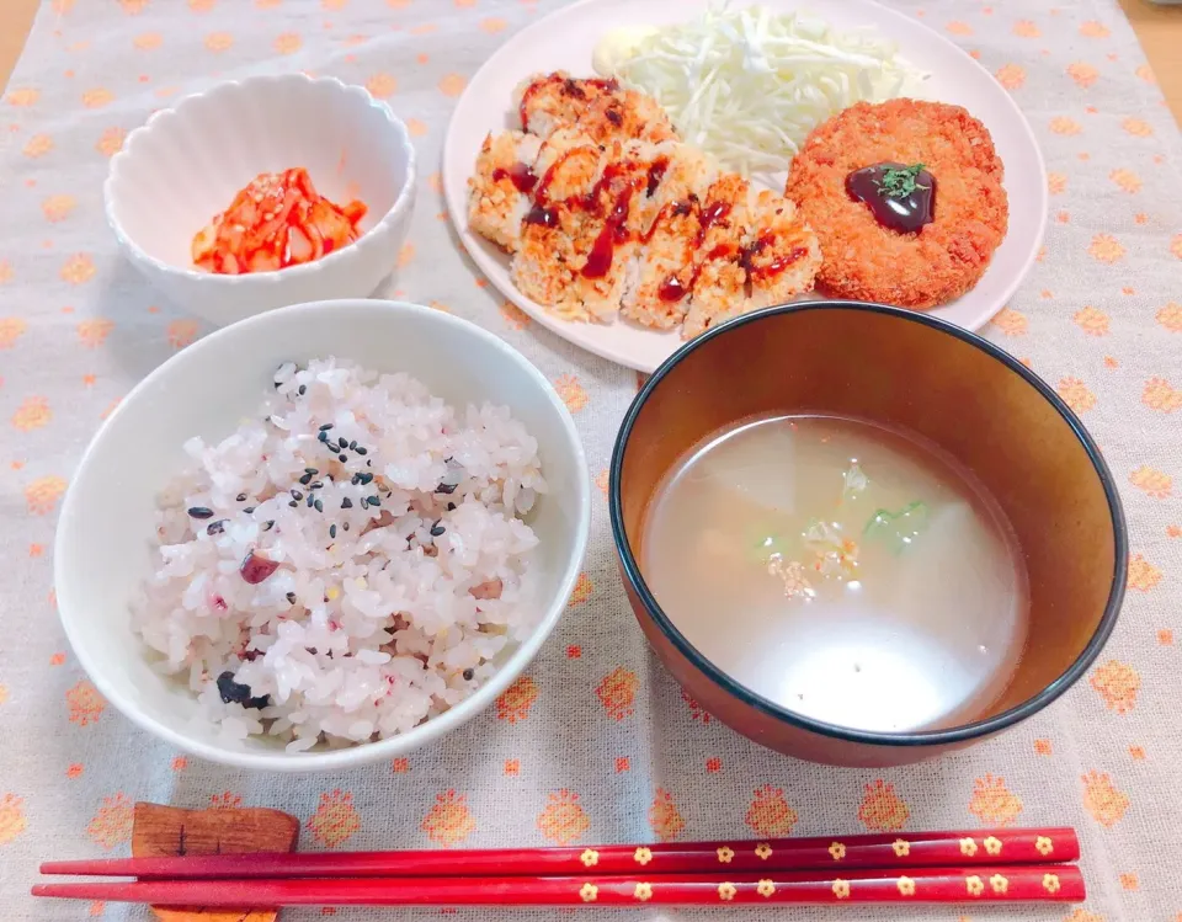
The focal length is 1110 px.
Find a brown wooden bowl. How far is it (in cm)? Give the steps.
Position in the image: (931, 409)
Endpoints: (643, 390), (1123, 590)
Size in the image = √((1123 − 643)² + (590 − 390)²) = 520 px
Physical size ≈ 11.0 cm
Depth = focal length × physical size / size in the image = 1110 × 11.0 / 520 = 23.5 cm
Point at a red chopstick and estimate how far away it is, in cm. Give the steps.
Position in the image: (624, 886)
Endpoints: (33, 894), (1082, 886)
Size in the image = √((1082 − 33)² + (894 − 886)²) = 1049 px
Physical size ≈ 21.3 cm
Depth = focal length × physical size / size in the image = 1110 × 21.3 / 1049 = 22.5 cm
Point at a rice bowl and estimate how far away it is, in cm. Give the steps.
Position in the image: (302, 552)
Endpoints: (65, 629), (575, 441)
Size in the image = √((575 − 65)² + (629 − 441)²) = 544 px
Physical size ≈ 11.8 cm
Depth = focal length × physical size / size in the image = 1110 × 11.8 / 544 = 24.1 cm
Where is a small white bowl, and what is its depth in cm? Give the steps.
Position in the image: (213, 414)
Endpoints: (58, 598), (549, 384)
Size in the image = √((549 − 58)² + (598 − 384)²) = 536 px
Physical size ≈ 12.0 cm
Depth = focal length × physical size / size in the image = 1110 × 12.0 / 536 = 24.9 cm
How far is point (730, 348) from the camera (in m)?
0.241
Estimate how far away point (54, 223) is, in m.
0.347
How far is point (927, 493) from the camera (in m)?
0.250
